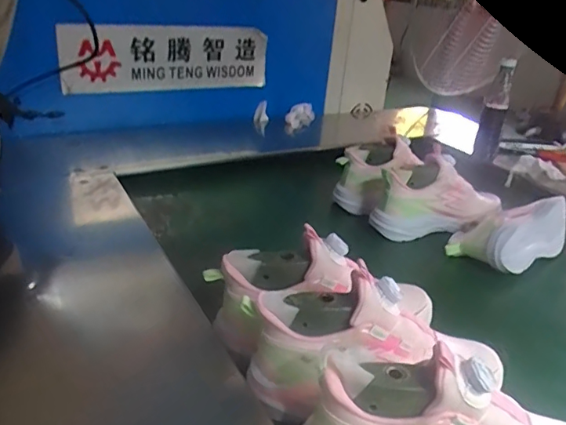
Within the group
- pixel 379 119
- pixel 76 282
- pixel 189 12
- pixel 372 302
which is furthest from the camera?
pixel 379 119

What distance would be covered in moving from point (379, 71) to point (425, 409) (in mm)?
1103

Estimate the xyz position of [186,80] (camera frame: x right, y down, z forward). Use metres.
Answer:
(-0.214, -0.295, 1.156)

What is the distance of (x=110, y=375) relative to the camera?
1.44 meters

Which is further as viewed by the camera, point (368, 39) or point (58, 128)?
point (368, 39)

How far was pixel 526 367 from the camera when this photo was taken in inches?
23.49

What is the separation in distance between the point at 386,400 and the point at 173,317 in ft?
3.54

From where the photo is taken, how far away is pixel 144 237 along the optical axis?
46.31 inches

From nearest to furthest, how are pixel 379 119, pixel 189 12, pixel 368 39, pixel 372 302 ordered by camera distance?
pixel 372 302 → pixel 189 12 → pixel 368 39 → pixel 379 119

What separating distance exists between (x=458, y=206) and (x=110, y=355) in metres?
1.01

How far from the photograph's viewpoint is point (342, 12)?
1.22 metres

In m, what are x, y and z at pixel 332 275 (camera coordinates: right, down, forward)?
(0.055, 0.070, 0.572)

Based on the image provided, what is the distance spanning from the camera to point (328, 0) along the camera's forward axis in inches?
47.00

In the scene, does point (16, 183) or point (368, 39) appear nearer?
point (16, 183)

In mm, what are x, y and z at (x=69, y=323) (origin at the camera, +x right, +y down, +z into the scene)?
(-527, 274, 1278)

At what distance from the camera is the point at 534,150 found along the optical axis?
3.831ft

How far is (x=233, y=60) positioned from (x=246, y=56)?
0.03 metres

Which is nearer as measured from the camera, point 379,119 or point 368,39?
point 368,39

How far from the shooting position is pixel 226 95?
1.22 metres

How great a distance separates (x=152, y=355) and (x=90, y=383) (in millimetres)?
177

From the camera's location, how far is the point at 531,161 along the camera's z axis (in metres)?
1.06

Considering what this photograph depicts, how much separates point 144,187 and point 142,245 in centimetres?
22.6

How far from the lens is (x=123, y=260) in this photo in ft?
3.92
